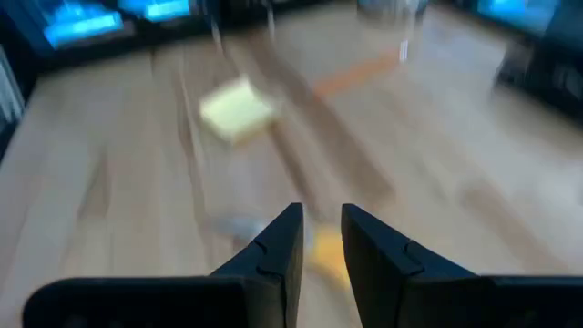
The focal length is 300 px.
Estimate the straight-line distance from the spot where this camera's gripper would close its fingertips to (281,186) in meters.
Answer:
0.18

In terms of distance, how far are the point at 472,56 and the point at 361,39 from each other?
165 millimetres

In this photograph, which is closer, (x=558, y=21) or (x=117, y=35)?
(x=558, y=21)

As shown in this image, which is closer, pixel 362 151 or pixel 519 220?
pixel 519 220

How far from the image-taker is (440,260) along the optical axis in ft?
0.21

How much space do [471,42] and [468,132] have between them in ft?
0.69

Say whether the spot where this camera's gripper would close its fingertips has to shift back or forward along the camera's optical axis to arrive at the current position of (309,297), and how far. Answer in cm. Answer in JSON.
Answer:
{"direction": "forward", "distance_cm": 10.7}

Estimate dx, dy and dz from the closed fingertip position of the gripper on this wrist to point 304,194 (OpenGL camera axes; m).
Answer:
(-0.004, -0.010, -0.170)

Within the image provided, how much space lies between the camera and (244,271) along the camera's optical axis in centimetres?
5.9

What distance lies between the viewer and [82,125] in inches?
15.43

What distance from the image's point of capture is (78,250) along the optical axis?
26.2cm

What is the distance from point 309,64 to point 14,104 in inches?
17.02

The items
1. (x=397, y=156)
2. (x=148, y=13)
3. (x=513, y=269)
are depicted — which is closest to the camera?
(x=513, y=269)

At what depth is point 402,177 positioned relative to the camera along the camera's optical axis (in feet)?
0.93

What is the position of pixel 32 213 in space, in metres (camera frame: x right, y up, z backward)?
(-0.269, -0.051, -0.296)

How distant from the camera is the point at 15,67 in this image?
461mm

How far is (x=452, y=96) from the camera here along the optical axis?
14.04 inches

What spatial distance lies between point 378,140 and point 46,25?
0.56 m

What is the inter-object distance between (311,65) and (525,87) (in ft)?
0.90

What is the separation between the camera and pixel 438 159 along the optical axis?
0.29 metres

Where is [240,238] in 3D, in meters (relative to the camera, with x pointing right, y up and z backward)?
(-0.049, -0.064, -0.255)

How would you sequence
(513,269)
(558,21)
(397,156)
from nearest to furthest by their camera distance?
(513,269), (397,156), (558,21)

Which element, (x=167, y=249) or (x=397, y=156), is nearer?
(x=167, y=249)

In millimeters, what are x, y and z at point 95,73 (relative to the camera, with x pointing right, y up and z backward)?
(-339, 151, -489)

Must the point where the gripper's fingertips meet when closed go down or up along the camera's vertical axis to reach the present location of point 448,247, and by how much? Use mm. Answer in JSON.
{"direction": "down", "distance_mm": 47}

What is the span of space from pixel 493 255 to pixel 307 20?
484 millimetres

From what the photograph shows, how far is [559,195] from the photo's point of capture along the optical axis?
9.93 inches
